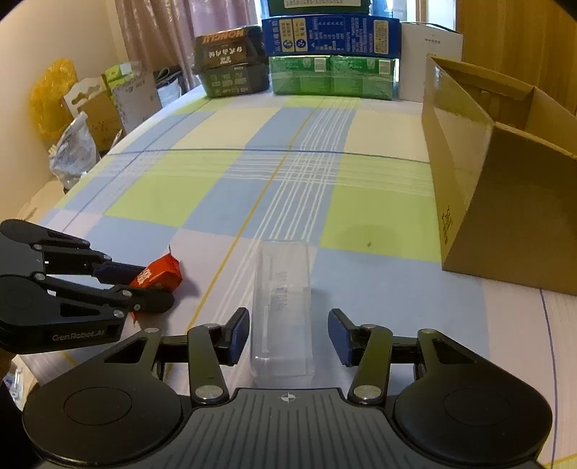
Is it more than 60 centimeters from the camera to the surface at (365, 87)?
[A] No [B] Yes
A
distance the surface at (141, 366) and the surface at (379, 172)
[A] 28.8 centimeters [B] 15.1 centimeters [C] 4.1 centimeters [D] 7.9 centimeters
A
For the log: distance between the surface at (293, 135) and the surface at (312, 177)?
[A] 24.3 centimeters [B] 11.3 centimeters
B
